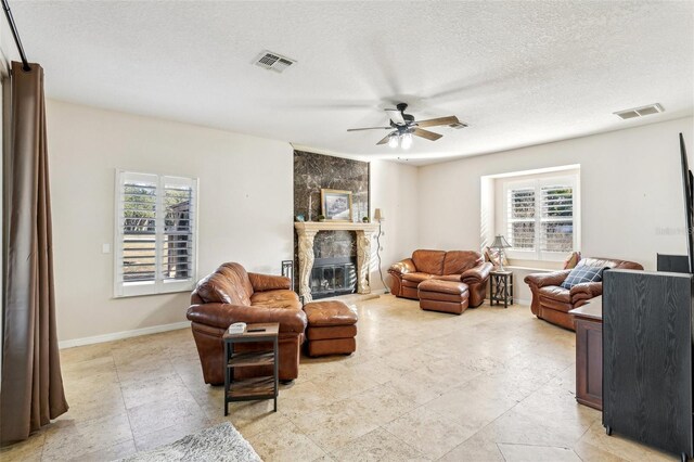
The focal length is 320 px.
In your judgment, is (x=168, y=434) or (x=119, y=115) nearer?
(x=168, y=434)

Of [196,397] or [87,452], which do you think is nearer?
[87,452]

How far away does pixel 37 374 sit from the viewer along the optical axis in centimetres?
228

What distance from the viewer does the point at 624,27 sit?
2480 millimetres

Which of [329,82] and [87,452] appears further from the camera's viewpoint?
[329,82]

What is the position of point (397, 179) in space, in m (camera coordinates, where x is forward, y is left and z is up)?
(7.69, -1.20, 1.22)

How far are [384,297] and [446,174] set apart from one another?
3.20 m

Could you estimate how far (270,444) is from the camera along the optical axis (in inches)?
84.9

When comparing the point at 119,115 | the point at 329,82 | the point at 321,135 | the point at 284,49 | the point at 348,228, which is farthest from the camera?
the point at 348,228

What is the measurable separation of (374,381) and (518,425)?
47.8 inches

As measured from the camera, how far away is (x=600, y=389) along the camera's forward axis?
8.34 ft

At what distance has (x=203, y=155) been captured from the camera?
195 inches

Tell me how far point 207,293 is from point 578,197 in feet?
20.7

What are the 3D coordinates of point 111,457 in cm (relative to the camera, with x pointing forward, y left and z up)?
(206, 150, -144)

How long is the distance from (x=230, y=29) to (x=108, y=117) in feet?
9.22

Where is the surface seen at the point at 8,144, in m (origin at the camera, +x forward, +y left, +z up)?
(2.26, 2.37, 0.60)

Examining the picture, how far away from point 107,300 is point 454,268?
5880 millimetres

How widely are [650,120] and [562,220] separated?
6.63 ft

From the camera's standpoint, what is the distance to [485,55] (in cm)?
288

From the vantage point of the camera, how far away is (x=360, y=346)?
157 inches

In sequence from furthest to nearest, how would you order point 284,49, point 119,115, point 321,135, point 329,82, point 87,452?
point 321,135, point 119,115, point 329,82, point 284,49, point 87,452

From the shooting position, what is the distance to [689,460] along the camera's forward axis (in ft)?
6.50

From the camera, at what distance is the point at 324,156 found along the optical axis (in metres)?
6.41
